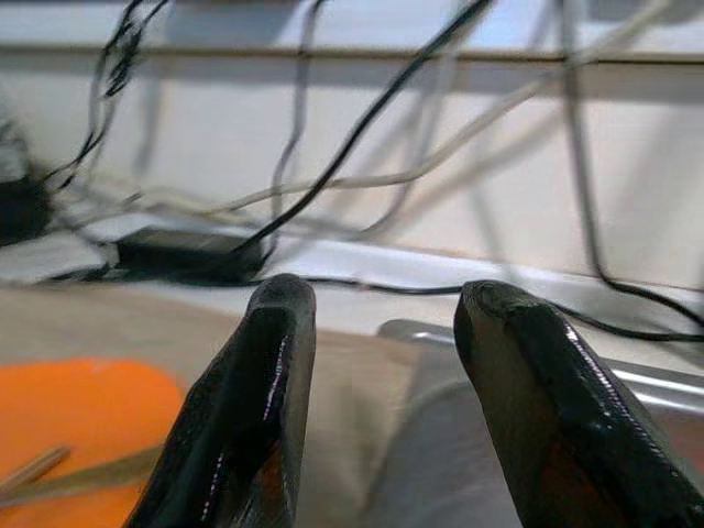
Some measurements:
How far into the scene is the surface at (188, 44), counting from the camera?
The depth of the surface at (188, 44) is 38.8 centimetres.
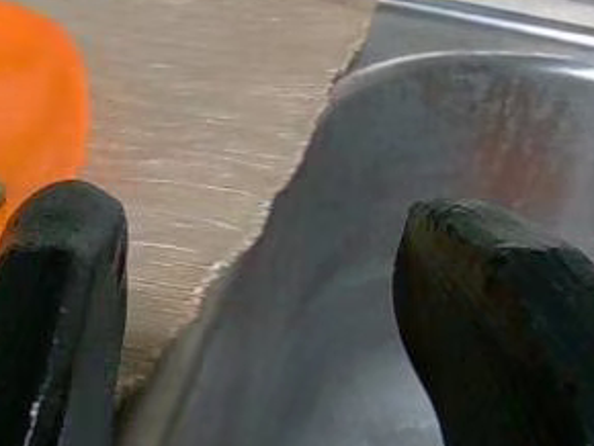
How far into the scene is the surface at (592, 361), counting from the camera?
The depth of the surface at (592, 361) is 6.9 centimetres.
